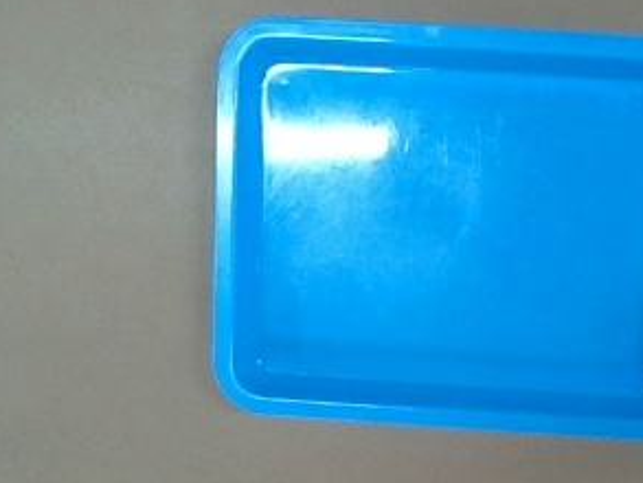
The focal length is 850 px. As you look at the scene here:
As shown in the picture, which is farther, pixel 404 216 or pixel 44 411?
pixel 44 411

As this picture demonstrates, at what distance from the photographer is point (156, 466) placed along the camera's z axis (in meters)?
0.632

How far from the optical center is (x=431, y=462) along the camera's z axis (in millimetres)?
597

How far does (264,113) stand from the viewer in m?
0.606

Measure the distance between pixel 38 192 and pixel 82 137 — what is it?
50 millimetres

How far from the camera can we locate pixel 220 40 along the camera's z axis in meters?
0.610

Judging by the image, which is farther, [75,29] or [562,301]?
[75,29]

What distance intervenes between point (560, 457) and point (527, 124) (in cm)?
23.6

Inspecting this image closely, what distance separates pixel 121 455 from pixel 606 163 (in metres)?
0.405

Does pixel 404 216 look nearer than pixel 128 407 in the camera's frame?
Yes

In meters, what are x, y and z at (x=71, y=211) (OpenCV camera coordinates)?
(-0.172, -0.019, 0.633)

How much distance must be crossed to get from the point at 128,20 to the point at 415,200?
0.229 m

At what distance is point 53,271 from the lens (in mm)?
638

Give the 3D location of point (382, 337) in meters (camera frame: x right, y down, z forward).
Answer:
(0.044, 0.068, 0.599)

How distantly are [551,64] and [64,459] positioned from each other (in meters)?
0.446

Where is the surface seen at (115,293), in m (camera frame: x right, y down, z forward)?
(-0.144, 0.038, 0.631)

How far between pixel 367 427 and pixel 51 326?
0.778ft

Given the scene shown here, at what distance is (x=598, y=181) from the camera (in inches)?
22.37

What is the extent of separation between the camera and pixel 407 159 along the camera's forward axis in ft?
1.938

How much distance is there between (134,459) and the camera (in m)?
0.635

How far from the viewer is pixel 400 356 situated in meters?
0.597
